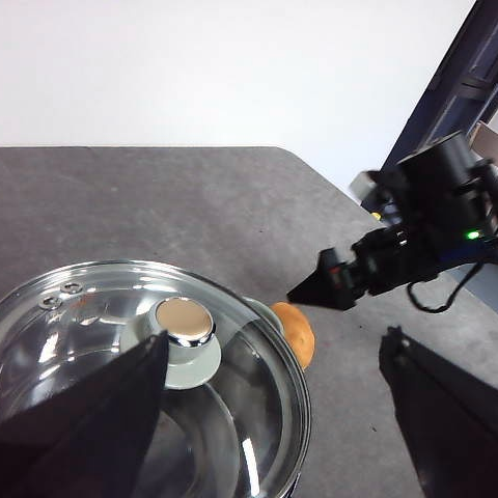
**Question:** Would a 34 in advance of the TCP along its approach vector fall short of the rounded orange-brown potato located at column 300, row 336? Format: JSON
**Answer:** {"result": false}

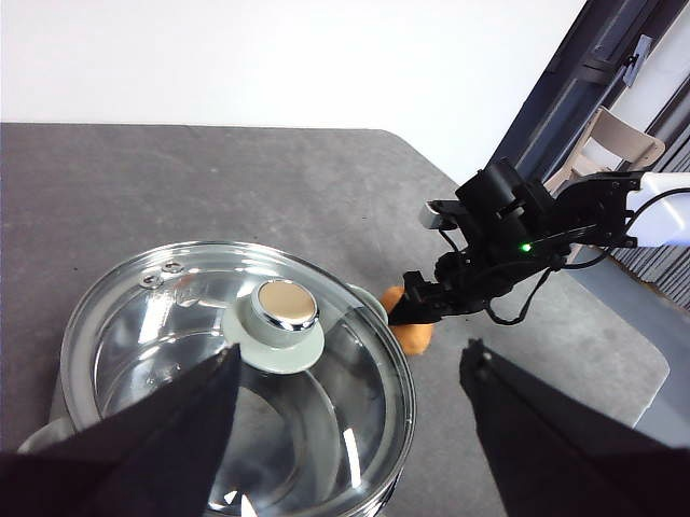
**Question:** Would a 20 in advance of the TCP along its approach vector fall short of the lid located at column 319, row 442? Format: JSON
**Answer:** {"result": false}

